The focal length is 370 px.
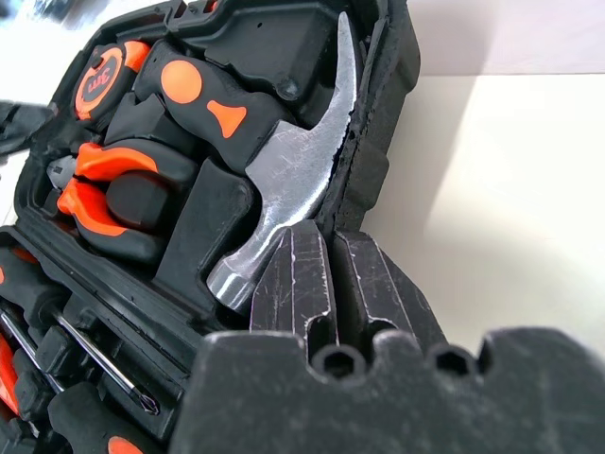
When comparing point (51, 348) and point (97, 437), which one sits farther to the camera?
point (51, 348)

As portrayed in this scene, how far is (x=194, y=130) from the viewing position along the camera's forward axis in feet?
0.477

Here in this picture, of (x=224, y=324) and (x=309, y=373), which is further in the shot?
(x=224, y=324)

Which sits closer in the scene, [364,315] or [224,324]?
[364,315]

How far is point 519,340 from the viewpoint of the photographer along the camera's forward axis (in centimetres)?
5.0

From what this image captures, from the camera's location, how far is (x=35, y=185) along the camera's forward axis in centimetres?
21.4

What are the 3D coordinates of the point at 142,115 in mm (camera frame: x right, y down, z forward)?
(-70, -49, 166)

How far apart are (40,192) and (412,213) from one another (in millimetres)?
207

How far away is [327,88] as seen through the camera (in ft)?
0.412

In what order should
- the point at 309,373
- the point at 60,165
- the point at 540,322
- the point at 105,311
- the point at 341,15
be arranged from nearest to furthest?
the point at 309,373
the point at 540,322
the point at 341,15
the point at 105,311
the point at 60,165

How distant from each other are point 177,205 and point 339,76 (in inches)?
3.23

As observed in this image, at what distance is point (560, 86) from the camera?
11.3cm

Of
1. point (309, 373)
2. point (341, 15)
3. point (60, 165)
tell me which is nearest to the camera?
point (309, 373)

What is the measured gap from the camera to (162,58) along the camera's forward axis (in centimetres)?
17.0

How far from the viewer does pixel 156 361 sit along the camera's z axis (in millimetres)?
124

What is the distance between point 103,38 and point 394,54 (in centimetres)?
20.5

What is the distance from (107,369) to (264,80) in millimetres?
119

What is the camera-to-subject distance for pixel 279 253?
0.082 metres

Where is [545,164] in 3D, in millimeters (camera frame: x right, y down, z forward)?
(72, -18, 107)

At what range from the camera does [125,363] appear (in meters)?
0.137

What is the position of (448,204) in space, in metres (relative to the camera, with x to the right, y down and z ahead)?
(0.047, -0.006, 0.118)

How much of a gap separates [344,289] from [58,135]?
21.8cm

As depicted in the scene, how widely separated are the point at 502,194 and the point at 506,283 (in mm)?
27
